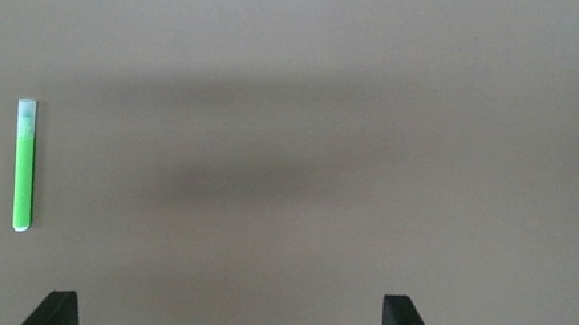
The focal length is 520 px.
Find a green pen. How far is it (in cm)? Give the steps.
Location: (23, 166)
Endpoints: (21, 231), (27, 99)
Size in the image = sqrt((27 - 21)^2 + (231 - 99)^2) = 132 px
True size: about 13.5 cm
Distance from the camera = focal length * true size / size in the image = 520 * 13.5 / 132 = 53.2 cm
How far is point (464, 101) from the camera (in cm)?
50.1
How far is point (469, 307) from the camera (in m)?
0.549
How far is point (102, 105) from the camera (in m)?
0.490
